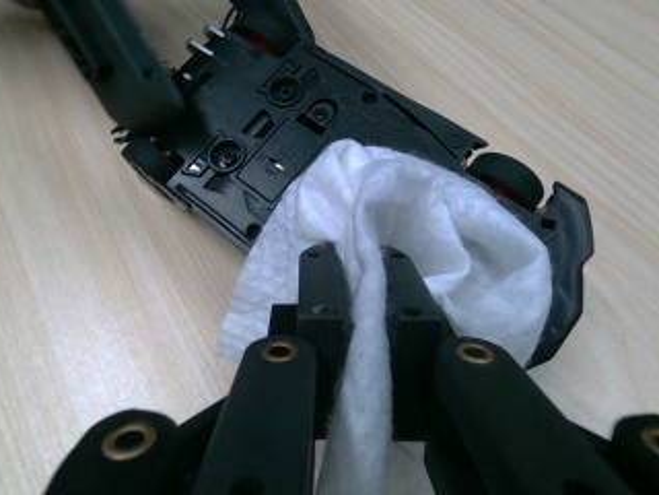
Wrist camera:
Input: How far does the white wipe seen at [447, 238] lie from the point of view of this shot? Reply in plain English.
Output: Relative to the camera, the white wipe seen at [447, 238] sits at a depth of 9.4 cm.
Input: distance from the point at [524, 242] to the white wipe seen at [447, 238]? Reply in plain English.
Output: The distance of the point at [524, 242] from the white wipe seen at [447, 238] is about 1.5 cm.
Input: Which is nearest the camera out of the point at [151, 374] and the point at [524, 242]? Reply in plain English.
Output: The nearer to the camera, of the point at [151, 374] and the point at [524, 242], is the point at [524, 242].
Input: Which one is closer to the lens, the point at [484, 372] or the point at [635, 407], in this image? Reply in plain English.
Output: Looking at the point at [484, 372] and the point at [635, 407], what sits nearer the lens is the point at [484, 372].
